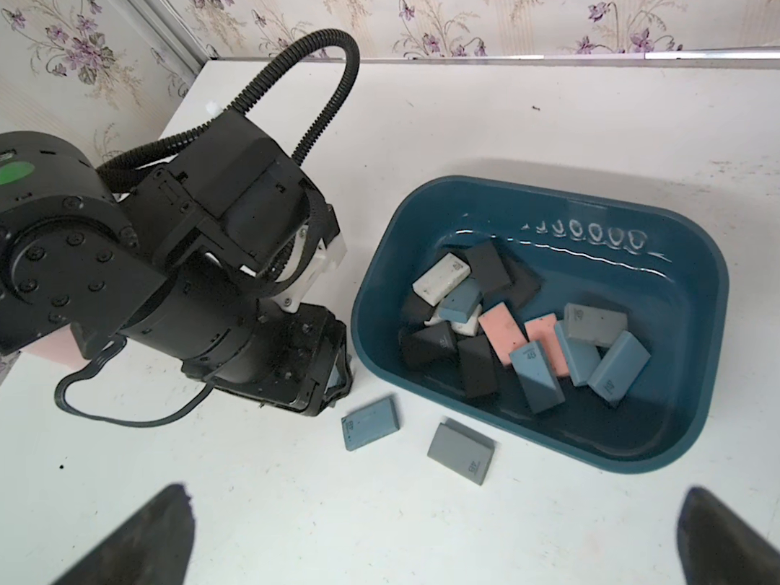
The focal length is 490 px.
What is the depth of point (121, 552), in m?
0.076
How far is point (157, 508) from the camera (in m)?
0.087
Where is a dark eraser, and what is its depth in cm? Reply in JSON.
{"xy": [475, 351], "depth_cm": 38.5}
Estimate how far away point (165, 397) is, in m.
0.481
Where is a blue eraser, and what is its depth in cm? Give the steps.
Position in the image: (610, 381)
Edge pixels: (600, 395), (638, 341)
Apparent size = √((638 − 600)² + (395 − 341)²) = 66 px
True size ≈ 4.5 cm
Depth = focal length × true size ÷ apparent size = 490 × 4.5 ÷ 66 = 33.4 cm
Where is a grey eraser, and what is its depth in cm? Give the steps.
Position in the image: (461, 447)
Edge pixels: (435, 434), (489, 465)
Apparent size = √((489 − 435)² + (465 − 434)²) = 62 px
True size ≈ 4.4 cm
Depth = focal length × true size ÷ apparent size = 490 × 4.4 ÷ 62 = 34.8 cm
